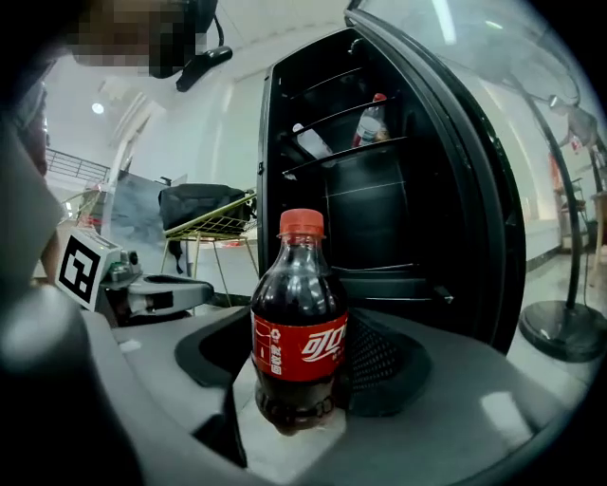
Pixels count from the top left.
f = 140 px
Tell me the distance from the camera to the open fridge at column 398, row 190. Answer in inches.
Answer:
16.3
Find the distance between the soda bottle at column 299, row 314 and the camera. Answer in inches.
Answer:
2.5
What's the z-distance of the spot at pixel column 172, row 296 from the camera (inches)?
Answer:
4.8
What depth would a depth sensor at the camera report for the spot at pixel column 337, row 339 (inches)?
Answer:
2.7
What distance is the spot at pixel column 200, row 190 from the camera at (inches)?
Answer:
19.9
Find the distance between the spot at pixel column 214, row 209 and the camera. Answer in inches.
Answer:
18.9
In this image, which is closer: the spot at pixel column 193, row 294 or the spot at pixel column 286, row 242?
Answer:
spot at pixel column 286, row 242
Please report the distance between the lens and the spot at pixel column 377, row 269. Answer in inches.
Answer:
17.9
